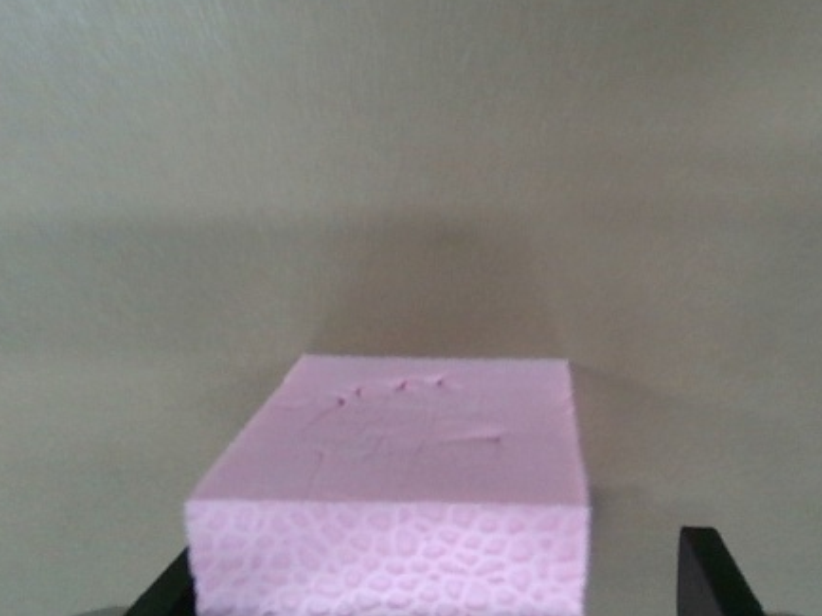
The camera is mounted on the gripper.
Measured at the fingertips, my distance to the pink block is 6.5 cm.
